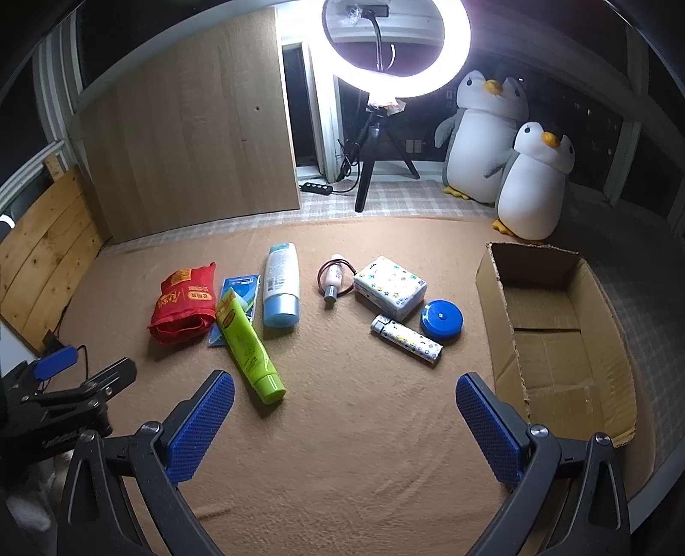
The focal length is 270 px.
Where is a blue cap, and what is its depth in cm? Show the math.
Location: (281, 309)
Edge pixels: (263, 310), (299, 310)
Size in pixels = 299 - 263 = 36 px
Real size ~ 4.3 cm
Depth = focal length * real size / size in pixels = 270 * 4.3 / 36 = 32.2 cm
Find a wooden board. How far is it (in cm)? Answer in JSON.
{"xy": [186, 141], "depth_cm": 38.1}
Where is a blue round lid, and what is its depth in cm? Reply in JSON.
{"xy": [441, 317], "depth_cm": 28.7}
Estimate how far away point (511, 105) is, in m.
0.304
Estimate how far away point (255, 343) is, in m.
0.270
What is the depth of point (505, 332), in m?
0.222
